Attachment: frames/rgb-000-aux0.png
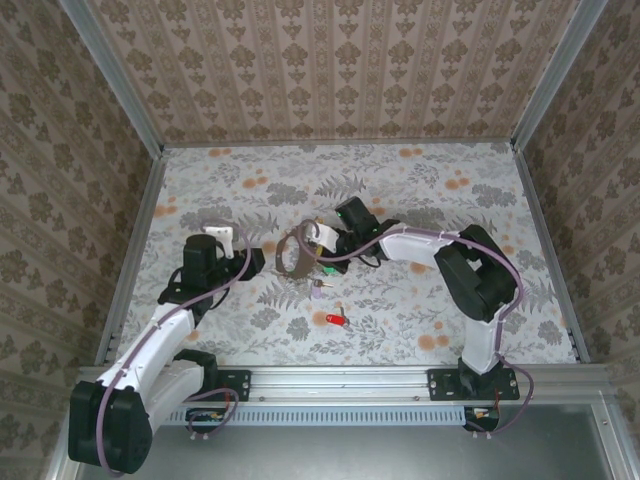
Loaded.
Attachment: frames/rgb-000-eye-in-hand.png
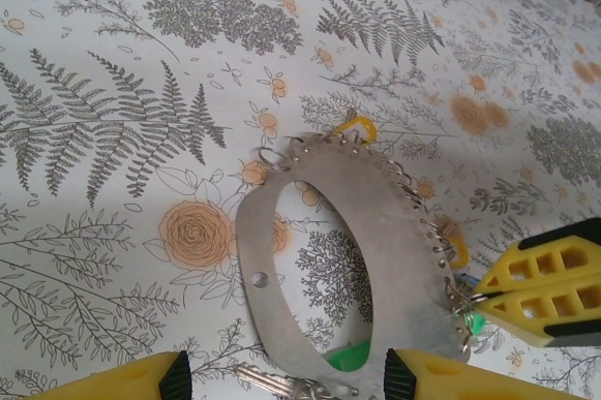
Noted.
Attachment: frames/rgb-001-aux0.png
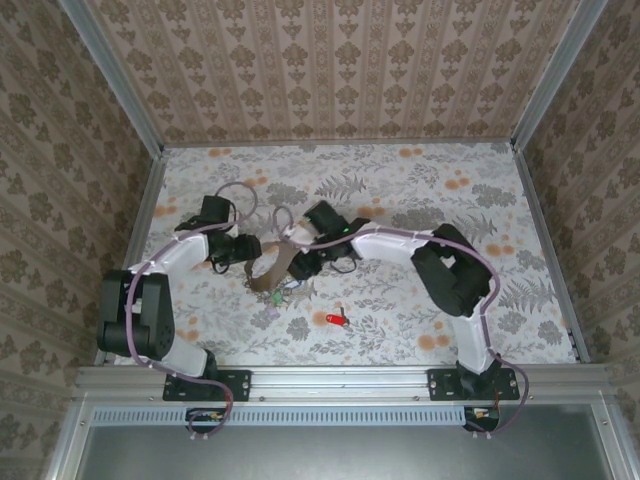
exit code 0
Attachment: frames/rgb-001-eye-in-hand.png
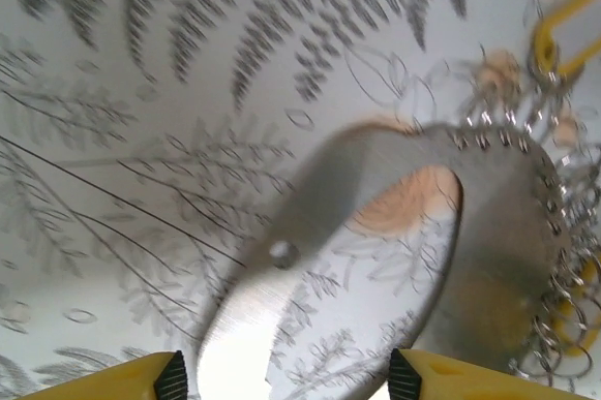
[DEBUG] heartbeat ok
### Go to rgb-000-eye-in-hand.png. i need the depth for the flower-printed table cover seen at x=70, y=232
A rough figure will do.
Approx. 20 cm.

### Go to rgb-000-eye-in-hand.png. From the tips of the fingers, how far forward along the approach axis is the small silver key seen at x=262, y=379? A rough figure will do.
Approx. 8 cm.

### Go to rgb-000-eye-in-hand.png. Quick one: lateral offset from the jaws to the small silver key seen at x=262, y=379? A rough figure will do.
Left: 1 cm.

